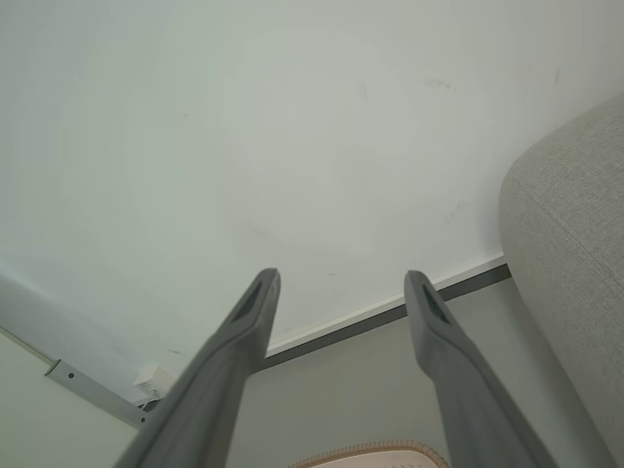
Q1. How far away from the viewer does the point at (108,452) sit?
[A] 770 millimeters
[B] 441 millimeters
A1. A

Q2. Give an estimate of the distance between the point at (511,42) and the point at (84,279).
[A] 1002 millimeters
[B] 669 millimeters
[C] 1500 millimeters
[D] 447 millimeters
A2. A

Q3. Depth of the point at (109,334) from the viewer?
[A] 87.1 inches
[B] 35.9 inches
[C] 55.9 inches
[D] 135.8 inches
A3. B

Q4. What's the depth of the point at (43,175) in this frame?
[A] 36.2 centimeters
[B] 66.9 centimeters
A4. B

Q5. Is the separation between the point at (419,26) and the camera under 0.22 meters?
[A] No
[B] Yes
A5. A

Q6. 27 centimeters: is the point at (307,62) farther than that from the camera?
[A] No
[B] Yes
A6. B

